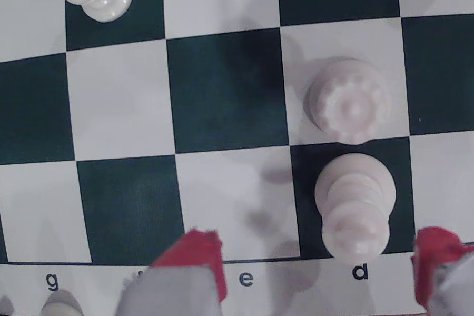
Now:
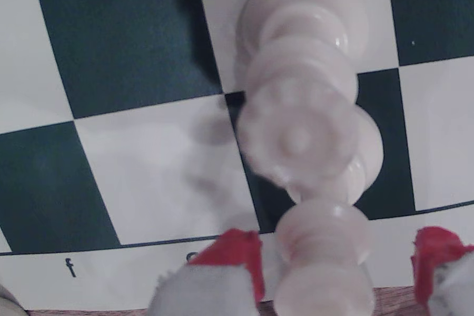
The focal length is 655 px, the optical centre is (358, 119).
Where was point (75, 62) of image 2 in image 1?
[185, 111]
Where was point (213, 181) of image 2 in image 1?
[270, 213]
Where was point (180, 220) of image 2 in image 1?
[241, 244]
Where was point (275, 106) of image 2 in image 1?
[342, 87]
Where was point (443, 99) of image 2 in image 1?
[439, 162]
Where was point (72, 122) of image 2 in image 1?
[174, 156]
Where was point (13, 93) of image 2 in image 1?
[131, 128]
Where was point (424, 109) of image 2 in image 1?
[425, 169]
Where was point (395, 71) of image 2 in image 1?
[406, 139]
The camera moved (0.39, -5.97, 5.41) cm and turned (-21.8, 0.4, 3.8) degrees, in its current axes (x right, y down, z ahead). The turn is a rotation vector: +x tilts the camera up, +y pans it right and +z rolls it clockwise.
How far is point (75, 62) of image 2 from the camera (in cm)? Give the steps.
In image 1: (185, 111)
Lens distortion: too large to triangulate
Depth by eye ≈ 12.9 cm
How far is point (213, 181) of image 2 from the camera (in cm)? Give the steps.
In image 1: (270, 213)
Lens distortion: small
Without the rotation = (270, 213) rotated by (21.8, -0.4, -3.8) degrees = (262, -34)
Parallax in y = -34 - 181 = -215 px
Pixels from centre = -34 - 119 = -153 px
Depth = (focal length × move down - pixels from centre × move ahead) / parallax = (655 × (-5.97) - (-153) × 5.41) / (-215) = (-3910.35 - (-827.73)) / (-215) = -3082.62 / (-215) = 14.3 cm
